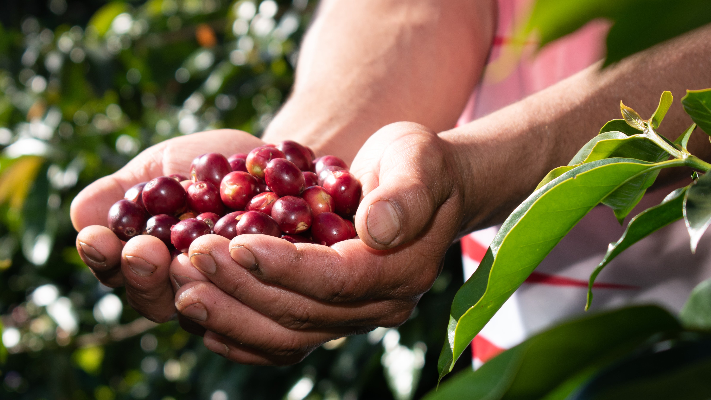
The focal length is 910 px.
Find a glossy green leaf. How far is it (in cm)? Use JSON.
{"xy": [532, 243], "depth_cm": 37.4}
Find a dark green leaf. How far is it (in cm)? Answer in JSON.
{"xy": [640, 231], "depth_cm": 36.4}
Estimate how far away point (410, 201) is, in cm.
50.1
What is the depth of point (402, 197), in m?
0.50
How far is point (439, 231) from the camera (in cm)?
55.7
